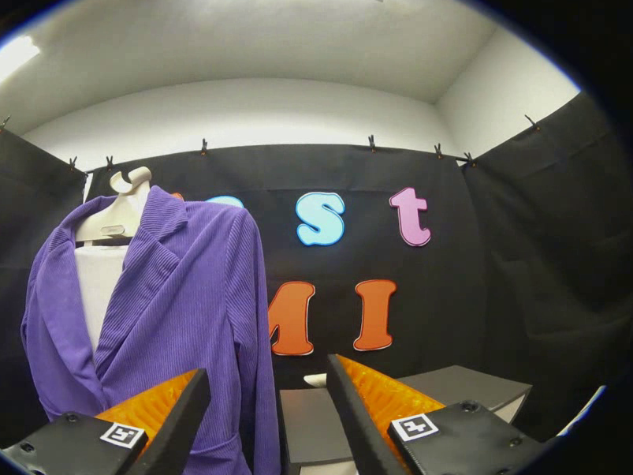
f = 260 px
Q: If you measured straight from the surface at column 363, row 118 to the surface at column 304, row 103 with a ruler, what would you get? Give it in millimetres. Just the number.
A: 434
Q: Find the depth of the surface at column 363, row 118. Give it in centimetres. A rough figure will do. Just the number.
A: 168
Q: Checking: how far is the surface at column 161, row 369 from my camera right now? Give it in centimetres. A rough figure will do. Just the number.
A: 23
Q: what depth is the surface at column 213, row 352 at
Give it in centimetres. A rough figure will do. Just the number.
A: 25
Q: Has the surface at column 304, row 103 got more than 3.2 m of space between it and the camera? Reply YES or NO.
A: NO
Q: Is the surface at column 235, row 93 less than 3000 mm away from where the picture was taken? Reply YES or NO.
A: YES
